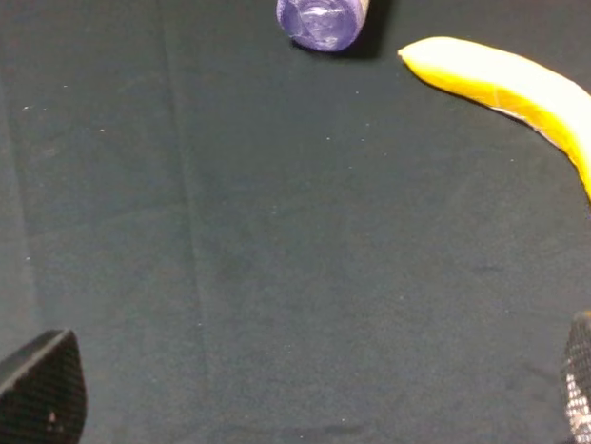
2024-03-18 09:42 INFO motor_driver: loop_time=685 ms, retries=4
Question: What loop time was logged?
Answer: 685 ms

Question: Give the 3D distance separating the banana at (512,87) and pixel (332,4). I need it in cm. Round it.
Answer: 14

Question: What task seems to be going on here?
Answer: Picking up objects from a table

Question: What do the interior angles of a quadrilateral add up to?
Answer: The interior angles of a quadrilateral add up to 360 degrees.

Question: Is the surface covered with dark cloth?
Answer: Yes, it is.

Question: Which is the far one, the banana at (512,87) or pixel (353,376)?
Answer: banana at (512,87)

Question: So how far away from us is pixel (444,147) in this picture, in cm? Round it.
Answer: 40

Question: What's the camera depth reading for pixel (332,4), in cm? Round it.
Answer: 40

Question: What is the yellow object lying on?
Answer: The yellow object is lying on a dark cloth.

